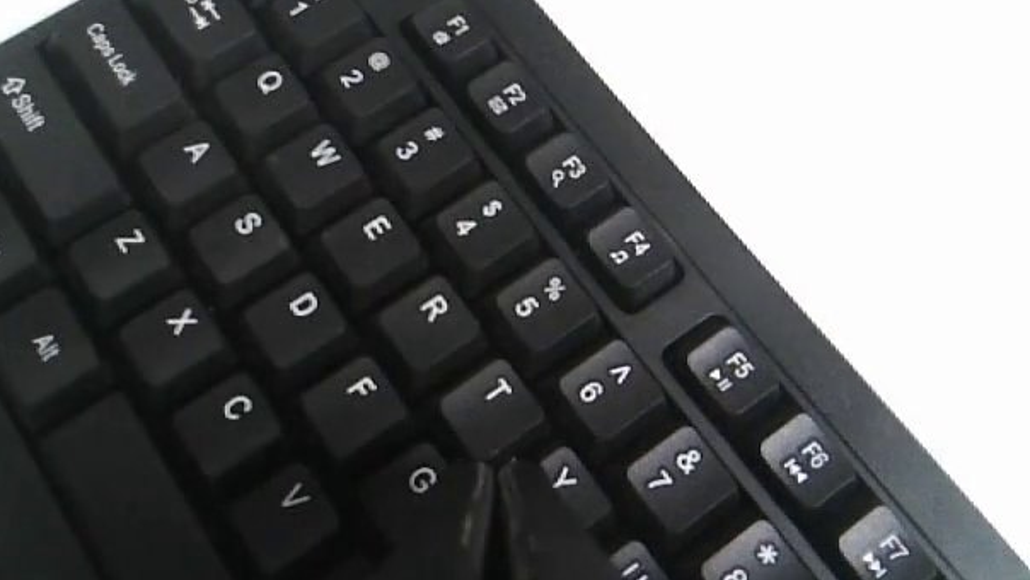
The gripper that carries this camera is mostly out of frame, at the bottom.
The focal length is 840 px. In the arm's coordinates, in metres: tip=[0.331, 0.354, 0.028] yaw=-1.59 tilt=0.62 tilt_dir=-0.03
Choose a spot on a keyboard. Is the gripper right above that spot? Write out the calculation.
Keyboard: at (307, 232)
Spot straight below the gripper: (489, 566)
Offset right in the image ≈ -0.034 m
Offset up in the image ≈ 0.058 m
Image right, in the arm's axes = (cos(yaw), sin(yaw)) = (cos(-1.59), sin(-1.59)) = (-0.019, -1.000)
Image up, in the arm's axes = (-sin(yaw), cos(yaw)) = (1.000, -0.019)
Move = offset right × image right + offset up × image up = -0.034 × (-0.019, -1.000) + 0.058 × (1.000, -0.019) = (0.059, 0.033) m
Goal = tip + move = (0.331, 0.354) + (0.059, 0.033) = (0.390, 0.387) m
Length of the move = √(0.059² + 0.033²) = 0.068 m
Lined up (within 0.02 m)? 0.068 ≥ 0.02, so no
